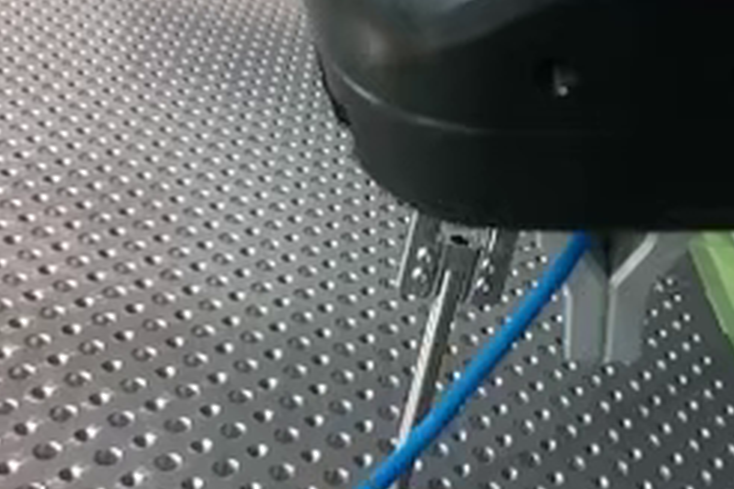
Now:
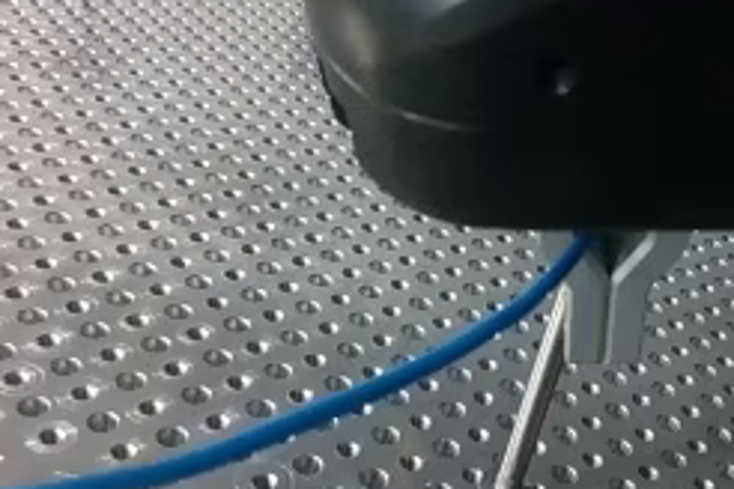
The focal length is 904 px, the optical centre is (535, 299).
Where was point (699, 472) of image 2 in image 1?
[551, 467]
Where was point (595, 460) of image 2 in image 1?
[464, 470]
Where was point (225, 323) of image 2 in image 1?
[121, 384]
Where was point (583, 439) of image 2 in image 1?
[453, 453]
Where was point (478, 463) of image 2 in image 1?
[365, 486]
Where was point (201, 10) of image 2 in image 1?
[43, 53]
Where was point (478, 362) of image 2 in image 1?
[357, 393]
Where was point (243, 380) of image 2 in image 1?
[146, 436]
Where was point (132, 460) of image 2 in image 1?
out of view
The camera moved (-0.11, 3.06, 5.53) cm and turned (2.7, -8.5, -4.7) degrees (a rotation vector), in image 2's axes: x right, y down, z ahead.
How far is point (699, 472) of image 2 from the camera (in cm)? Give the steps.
Same point in image 1: (551, 467)
Lens distortion: small
Without the rotation = (551, 467) rotated by (-2.7, 8.5, 4.7) degrees = (671, 520)
Disparity in y = 520 - 472 = 48 px
Pixels from centre = 520 - 299 = 221 px
Depth = (focal length * move down - pixels from centre * move ahead) / disparity = (904 * 3.06 - 221 * 5.53) / 48 = (2766.24 - 1222.13) / 48 = 1544.11 / 48 = 32.2 cm
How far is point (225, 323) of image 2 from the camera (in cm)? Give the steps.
Same point in image 1: (121, 384)
Lens distortion: small
Without the rotation = (121, 384) rotated by (-2.7, 8.5, 4.7) degrees = (266, 394)
Disparity in y = 394 - 323 = 71 px
Pixels from centre = 394 - 299 = 95 px
Depth = (focal length * move down - pixels from centre * move ahead) / disparity = (904 * 3.06 - 95 * 5.53) / 71 = (2766.24 - 525.35) / 71 = 2240.89 / 71 = 31.6 cm
